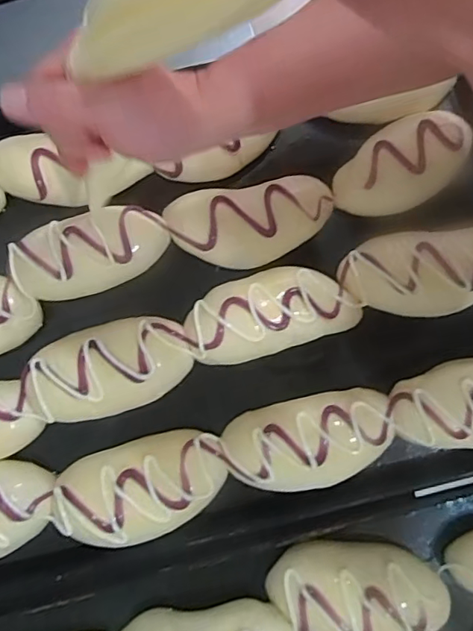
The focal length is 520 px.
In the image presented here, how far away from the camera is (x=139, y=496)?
0.423 meters

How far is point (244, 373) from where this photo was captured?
19.09 inches

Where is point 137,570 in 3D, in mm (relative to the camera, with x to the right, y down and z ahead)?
(-78, 197, 438)

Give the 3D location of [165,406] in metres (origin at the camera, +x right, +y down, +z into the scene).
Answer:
(-0.062, 0.077, 0.472)

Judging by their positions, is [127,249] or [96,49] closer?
[96,49]

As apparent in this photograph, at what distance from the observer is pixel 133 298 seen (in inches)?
18.26

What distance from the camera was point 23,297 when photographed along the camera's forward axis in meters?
0.454

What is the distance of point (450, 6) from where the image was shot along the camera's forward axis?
156mm

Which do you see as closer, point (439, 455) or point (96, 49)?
point (96, 49)

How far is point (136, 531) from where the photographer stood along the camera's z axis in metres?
0.431

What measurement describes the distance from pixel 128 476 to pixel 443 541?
26.8cm

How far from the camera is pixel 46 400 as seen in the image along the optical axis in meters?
0.439

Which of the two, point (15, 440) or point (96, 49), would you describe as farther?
point (15, 440)

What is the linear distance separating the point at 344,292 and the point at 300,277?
0.138 feet

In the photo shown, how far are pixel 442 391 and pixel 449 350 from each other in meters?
0.059

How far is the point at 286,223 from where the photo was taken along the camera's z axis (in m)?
0.445

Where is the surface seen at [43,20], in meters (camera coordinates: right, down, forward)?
(-0.196, -0.303, 0.503)

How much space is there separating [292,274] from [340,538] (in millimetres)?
224

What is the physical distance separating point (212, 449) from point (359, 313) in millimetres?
170

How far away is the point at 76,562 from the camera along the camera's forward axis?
1.450 ft

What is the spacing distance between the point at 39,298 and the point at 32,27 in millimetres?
284
